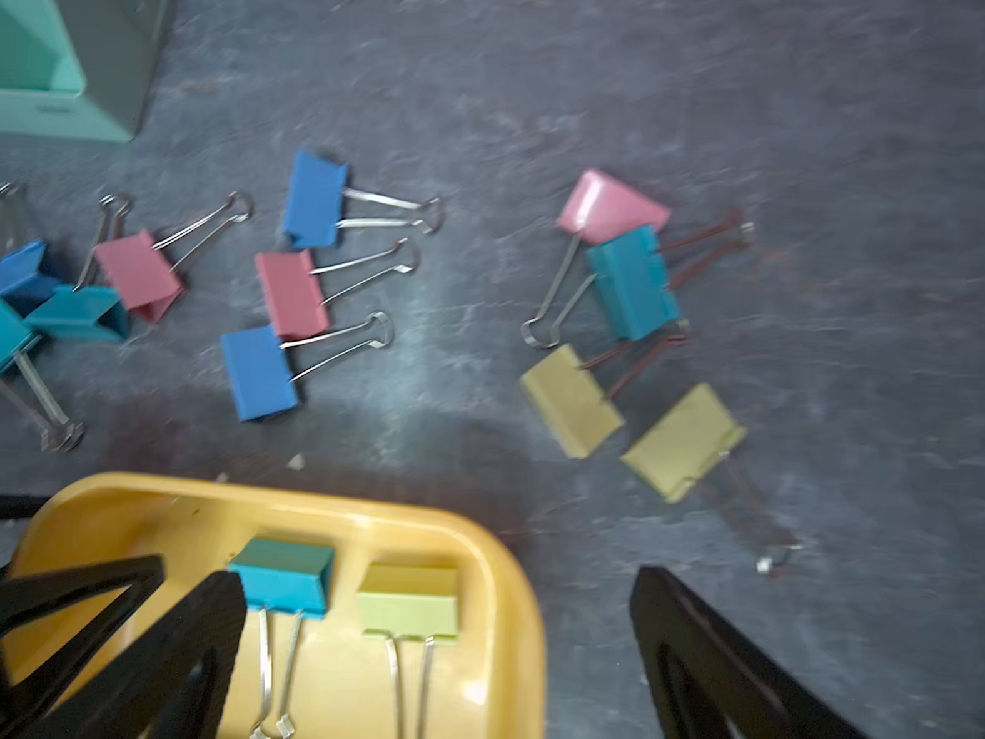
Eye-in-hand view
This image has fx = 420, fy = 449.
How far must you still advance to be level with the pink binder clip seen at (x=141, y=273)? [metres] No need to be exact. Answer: About 0.20 m along the axis.
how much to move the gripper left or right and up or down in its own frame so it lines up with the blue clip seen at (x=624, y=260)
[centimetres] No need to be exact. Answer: The gripper should go 10 cm right and 3 cm up.
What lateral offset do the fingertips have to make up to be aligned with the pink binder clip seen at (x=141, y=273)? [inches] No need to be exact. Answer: It's 8 in left.
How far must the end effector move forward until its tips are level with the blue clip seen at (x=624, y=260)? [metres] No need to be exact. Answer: About 0.16 m.
